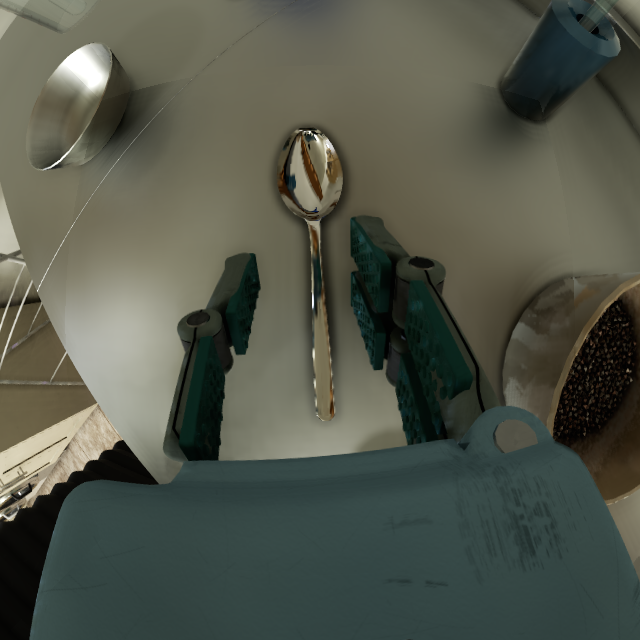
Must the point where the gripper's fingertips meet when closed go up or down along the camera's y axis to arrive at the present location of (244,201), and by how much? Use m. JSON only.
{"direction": "up", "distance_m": 0.065}

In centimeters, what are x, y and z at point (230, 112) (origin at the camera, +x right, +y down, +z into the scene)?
(-6.4, -14.9, 19.3)

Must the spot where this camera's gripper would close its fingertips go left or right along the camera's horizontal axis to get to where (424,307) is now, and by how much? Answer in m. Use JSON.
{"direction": "right", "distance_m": 0.030}

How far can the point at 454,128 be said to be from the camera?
6.73 inches

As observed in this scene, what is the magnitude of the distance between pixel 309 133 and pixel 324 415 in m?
0.182

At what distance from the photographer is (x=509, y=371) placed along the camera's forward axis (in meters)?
0.169

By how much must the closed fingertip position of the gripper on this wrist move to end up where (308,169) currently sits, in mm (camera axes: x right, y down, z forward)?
(-1, -81, 59)

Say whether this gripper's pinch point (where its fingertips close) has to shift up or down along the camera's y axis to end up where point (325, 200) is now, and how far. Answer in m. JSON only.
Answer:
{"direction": "up", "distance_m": 0.059}

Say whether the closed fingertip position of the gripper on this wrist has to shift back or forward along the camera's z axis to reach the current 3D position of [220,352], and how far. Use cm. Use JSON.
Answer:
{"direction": "back", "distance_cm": 3.2}

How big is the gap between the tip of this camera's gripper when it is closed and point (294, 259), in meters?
0.077

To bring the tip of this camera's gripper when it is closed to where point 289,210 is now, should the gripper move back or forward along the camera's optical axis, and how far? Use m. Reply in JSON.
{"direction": "forward", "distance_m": 0.068}

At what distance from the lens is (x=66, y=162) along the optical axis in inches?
7.05

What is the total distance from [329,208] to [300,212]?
17 millimetres

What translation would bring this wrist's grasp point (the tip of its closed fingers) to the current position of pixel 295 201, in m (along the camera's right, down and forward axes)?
(-0.009, -0.058, 0.058)

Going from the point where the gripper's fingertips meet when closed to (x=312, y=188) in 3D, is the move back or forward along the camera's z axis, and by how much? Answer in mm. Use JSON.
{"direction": "forward", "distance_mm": 61}

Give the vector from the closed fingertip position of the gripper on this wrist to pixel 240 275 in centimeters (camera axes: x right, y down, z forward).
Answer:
(-2.4, -0.3, -1.0)

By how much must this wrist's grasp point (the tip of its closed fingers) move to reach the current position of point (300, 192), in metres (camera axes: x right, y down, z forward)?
(-0.006, -0.065, 0.061)

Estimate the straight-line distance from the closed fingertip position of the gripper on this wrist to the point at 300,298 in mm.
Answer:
76

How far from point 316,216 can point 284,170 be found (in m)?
0.036

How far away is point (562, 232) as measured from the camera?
168mm
